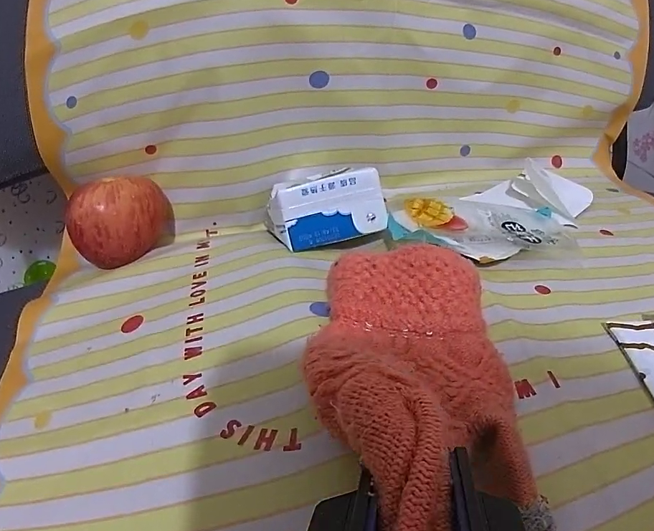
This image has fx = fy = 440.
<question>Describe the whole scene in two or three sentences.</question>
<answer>A yellow and white striped cloth with coloured dots and red lettering covers the surface and rises up at the back. A red apple sits on the left, a blue and white carton lies near the middle, and a crumpled plastic wrapper is to its right. In front, an orange knitted item lies at the dark jaws of a gripper.</answer>
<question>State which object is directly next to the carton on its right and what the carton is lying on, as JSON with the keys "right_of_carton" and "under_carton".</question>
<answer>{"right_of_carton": "crumpled plastic wrapper", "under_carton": "striped cloth"}</answer>
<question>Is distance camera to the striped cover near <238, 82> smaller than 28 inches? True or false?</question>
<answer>true</answer>
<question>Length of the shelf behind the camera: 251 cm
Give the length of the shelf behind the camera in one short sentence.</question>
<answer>The shelf behind the camera is 251 cm long.</answer>
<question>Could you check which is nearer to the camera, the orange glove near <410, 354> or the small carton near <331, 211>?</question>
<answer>the orange glove</answer>
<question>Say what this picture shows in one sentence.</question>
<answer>A gripper is at an orange knitted item on a striped cloth, with an apple, a small carton and a crumpled wrapper lying beyond it.</answer>
